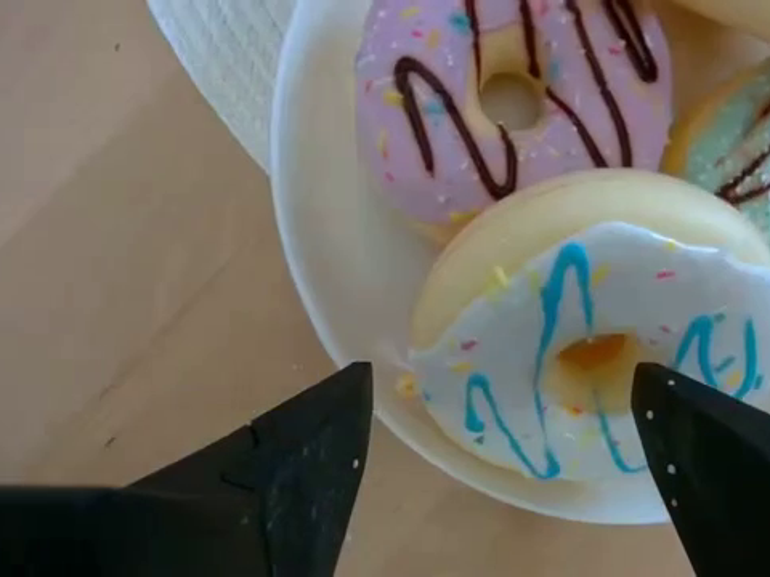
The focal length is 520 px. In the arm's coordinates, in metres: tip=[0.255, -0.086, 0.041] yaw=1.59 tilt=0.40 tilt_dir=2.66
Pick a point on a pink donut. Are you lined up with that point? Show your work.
Pink donut: at (507, 96)
Where the gripper would land: (487, 384)
Offset right in the picture ≈ 0.013 m
Offset up in the picture ≈ 0.072 m
Picture right, in the arm's axes = (cos(yaw), sin(yaw)) = (cos(1.59), sin(1.59)) = (-0.019, 1.000)
Picture up, in the arm's axes = (-sin(yaw), cos(yaw)) = (-1.000, -0.019)
Move = offset right · picture right + offset up · picture up = 0.013 · (-0.019, 1.000) + 0.072 · (-1.000, -0.019) = (-0.072, 0.012) m
New position = tip + move = (0.255, -0.086) + (-0.072, 0.012) = (0.183, -0.074) m
Distance to move = √((-0.072)² + 0.012²) = 0.073 m
Lined up (within 0.02 m)? 0.073 ≥ 0.02, so no
